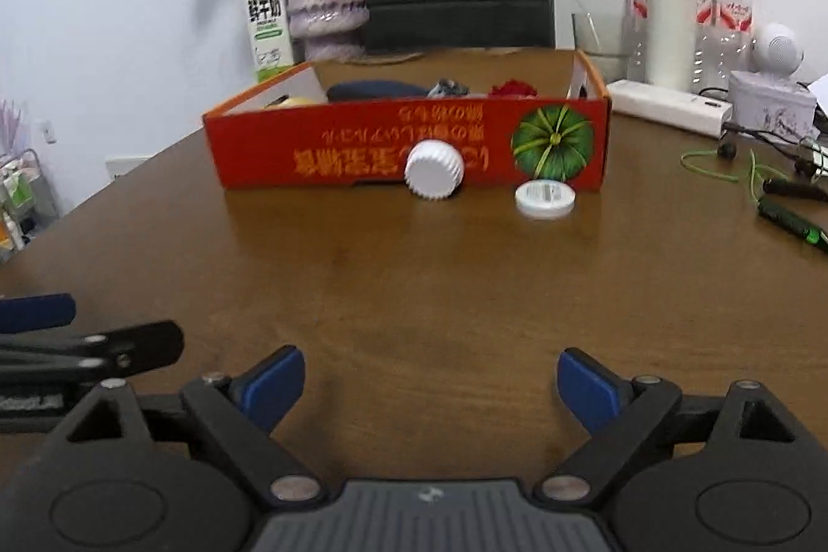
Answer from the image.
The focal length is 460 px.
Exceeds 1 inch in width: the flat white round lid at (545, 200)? Yes
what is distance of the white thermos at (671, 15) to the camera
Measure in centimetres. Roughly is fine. Close to 44 centimetres.
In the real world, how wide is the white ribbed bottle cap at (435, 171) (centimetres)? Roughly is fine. About 4 centimetres across.
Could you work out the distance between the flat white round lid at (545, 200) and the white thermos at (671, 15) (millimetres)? About 350 millimetres, straight-line.
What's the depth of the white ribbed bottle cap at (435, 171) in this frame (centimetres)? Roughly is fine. I'd say 31 centimetres.
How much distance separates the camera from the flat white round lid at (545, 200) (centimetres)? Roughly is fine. 30 centimetres, roughly.
